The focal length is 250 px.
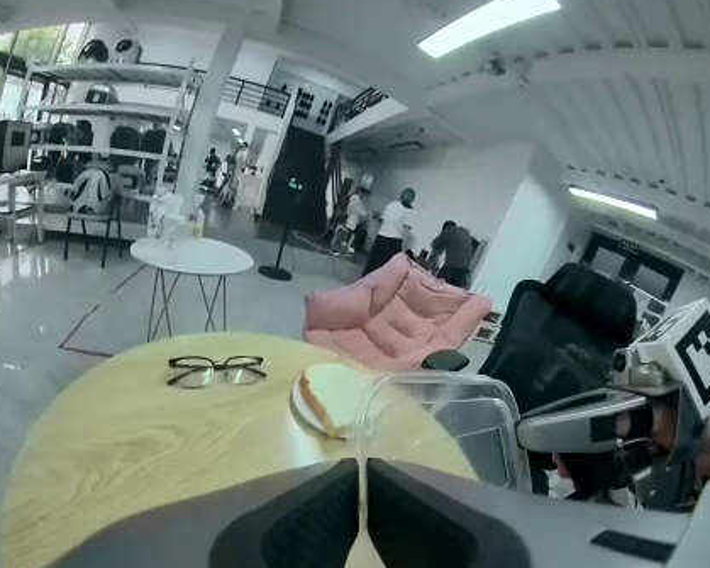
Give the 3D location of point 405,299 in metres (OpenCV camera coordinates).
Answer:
(0.283, 0.082, 1.411)

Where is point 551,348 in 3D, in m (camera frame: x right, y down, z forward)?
(0.703, 0.205, 0.758)

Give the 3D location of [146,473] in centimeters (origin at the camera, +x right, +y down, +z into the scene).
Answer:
(-21.3, 18.0, 16.9)

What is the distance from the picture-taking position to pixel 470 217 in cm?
354.9

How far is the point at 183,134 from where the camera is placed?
2.445 m

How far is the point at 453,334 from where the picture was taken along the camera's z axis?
114.9 cm

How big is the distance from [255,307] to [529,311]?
2012 millimetres

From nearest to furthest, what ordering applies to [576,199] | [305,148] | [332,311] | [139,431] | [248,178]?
[139,431]
[332,311]
[576,199]
[248,178]
[305,148]

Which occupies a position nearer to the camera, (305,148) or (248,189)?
(248,189)

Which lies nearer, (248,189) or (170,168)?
(170,168)

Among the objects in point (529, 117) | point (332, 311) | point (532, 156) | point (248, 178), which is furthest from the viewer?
point (248, 178)

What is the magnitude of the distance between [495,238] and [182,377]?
3.632 m

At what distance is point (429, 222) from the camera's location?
13.622ft

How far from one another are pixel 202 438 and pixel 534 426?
13.27 inches

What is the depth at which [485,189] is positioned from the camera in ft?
11.142

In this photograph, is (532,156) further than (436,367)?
Yes

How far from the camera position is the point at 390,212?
334.1 centimetres

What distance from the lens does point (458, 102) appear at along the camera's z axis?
2917 millimetres

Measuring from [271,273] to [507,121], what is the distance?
348.7 centimetres

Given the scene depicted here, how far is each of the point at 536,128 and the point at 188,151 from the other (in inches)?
156.68

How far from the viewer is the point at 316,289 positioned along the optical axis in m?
3.063

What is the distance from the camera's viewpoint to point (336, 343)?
1.147m

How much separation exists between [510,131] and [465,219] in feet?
4.543
